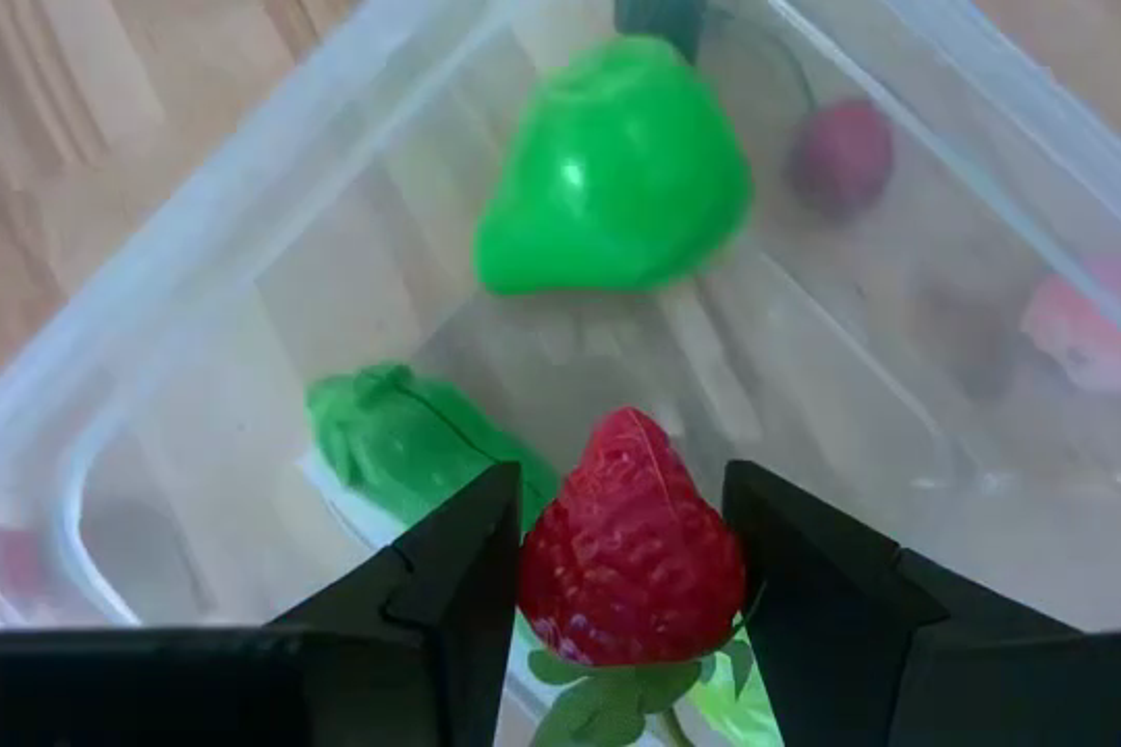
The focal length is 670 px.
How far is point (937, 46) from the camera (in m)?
0.167
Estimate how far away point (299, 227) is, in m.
0.167
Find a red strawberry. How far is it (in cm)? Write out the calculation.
Position in the image: (632, 573)
Edge pixels: (564, 480), (686, 659)
Size in the image = sqrt((686 - 564)^2 + (659 - 480)^2) = 217 px
Physical size: about 2.8 cm
Distance from the camera = focal length * physical size / size in the image = 670 * 2.8 / 217 = 8.6 cm
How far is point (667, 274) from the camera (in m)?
0.121
